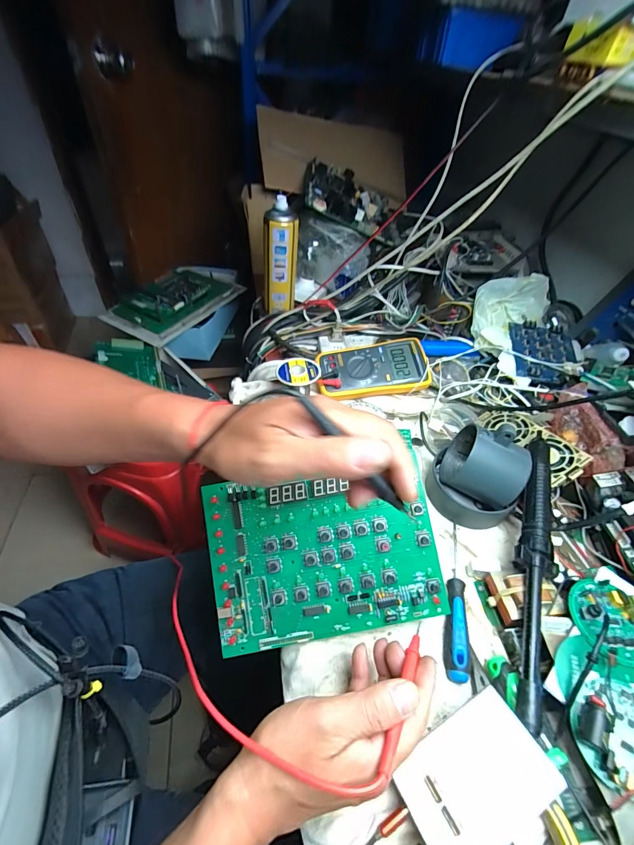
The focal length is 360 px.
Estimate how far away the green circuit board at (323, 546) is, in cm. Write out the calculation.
Edges: (210, 570), (435, 540)
Physical size ≈ 21.9 cm
Size in pixels = √((435 − 210)² + (570 − 540)²) = 227 px
Distance from the camera = focal length × physical size ÷ size in pixels = 360 × 21.9 ÷ 227 = 34.7 cm
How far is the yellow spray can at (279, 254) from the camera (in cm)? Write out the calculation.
Edges: (281, 193), (281, 312)
Physical size ≈ 23.0 cm
Size in pixels = 312 − 193 = 119 px
Distance from the camera = focal length × physical size ÷ size in pixels = 360 × 23.0 ÷ 119 = 69.6 cm
